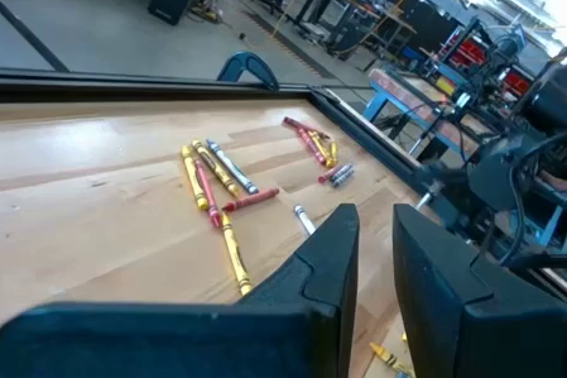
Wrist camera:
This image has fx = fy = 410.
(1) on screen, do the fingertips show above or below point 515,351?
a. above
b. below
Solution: a
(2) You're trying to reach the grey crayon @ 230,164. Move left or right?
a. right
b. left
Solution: b
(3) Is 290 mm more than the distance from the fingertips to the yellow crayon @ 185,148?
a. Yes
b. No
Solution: b
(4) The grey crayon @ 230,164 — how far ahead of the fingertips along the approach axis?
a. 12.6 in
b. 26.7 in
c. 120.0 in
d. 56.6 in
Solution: a
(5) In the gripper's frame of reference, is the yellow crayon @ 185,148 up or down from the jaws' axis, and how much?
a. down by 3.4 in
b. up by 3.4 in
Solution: a
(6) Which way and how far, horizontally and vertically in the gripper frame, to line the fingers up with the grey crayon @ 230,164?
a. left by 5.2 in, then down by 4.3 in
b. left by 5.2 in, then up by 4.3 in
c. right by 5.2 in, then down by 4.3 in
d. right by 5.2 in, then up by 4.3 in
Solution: a
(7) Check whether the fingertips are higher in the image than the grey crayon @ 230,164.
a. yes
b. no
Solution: b
